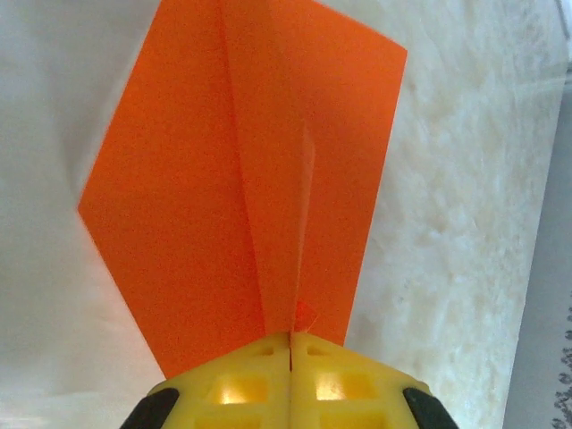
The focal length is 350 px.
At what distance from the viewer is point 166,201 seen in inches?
5.35

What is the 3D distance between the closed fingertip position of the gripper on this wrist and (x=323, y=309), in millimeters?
113

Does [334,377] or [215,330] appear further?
[215,330]

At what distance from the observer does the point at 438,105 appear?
0.918 ft

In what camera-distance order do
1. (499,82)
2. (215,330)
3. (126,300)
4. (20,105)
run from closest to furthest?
(20,105)
(126,300)
(215,330)
(499,82)

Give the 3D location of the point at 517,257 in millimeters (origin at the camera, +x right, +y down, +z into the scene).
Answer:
(295, 51, 445)

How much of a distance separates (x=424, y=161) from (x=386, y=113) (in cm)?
6.2

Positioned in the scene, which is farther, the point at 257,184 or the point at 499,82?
the point at 499,82

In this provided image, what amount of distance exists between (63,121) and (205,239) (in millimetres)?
65

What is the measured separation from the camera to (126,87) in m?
0.12

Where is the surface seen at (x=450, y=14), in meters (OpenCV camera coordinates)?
(0.134, -0.167, 0.285)

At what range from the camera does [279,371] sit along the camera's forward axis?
7.0 centimetres

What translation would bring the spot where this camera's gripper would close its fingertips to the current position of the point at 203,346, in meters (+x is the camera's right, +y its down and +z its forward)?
(-0.036, 0.019, 0.055)

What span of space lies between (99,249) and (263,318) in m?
0.08

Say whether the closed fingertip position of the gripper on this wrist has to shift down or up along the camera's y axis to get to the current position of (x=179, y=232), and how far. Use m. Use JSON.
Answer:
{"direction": "up", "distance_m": 0.030}

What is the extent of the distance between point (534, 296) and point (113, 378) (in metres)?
0.59

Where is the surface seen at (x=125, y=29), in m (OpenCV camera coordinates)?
(-0.057, -0.067, 0.123)

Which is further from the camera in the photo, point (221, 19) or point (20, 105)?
point (221, 19)

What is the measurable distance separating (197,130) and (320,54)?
8.9 cm

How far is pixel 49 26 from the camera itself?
0.11m

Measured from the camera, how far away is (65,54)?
4.39 inches

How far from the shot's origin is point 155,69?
13.1 centimetres

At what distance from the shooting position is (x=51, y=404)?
0.12m

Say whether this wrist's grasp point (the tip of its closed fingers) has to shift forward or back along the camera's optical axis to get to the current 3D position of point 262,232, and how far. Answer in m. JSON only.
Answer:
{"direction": "forward", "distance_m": 0.060}

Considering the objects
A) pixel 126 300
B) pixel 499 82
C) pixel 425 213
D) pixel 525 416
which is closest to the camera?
pixel 126 300

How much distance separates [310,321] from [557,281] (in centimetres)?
50.8

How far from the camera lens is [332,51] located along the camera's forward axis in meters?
0.20
